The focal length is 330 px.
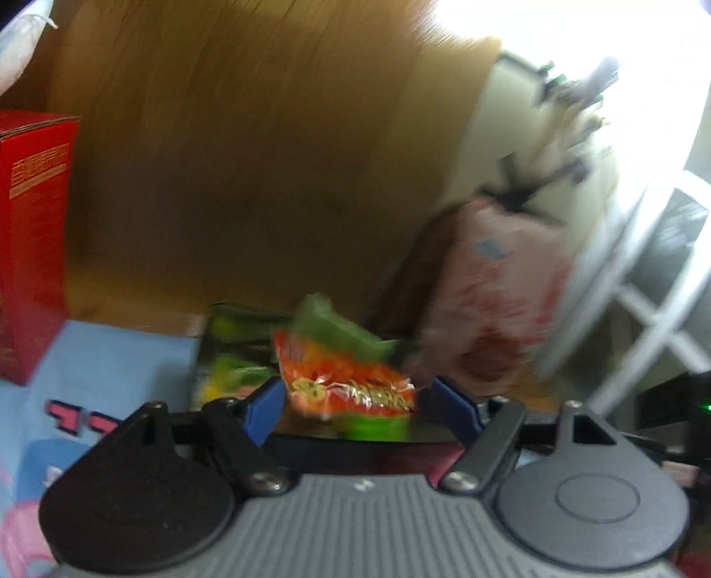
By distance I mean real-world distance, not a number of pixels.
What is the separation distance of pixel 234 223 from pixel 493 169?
311mm

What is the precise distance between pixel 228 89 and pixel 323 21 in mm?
99

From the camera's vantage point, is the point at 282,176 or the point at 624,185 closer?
the point at 282,176

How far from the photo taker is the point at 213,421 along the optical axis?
0.276ft

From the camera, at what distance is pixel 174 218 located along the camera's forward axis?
10.30 inches

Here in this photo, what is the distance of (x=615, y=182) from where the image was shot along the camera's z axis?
0.473 meters

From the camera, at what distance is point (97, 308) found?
259 millimetres

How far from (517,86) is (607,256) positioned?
40.5 centimetres

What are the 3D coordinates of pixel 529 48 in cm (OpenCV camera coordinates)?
(20.1, -31.2, 27.2)

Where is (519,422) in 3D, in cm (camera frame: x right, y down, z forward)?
(4.5, 3.4, 8.4)

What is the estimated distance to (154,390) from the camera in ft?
0.767

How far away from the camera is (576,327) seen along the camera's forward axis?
1.898 ft

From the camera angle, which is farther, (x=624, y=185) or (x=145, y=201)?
(x=624, y=185)

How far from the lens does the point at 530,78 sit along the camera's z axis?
30.1cm

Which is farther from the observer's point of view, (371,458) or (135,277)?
(135,277)

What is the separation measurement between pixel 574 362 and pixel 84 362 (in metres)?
0.786

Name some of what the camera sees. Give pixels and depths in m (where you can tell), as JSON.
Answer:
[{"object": "dark snack-filled box", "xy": [213, 351], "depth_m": 0.219}, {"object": "blue cartoon-print bed cover", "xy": [116, 356], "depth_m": 0.237}, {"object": "red box", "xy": [31, 249]}]

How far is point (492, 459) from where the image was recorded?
0.065 metres
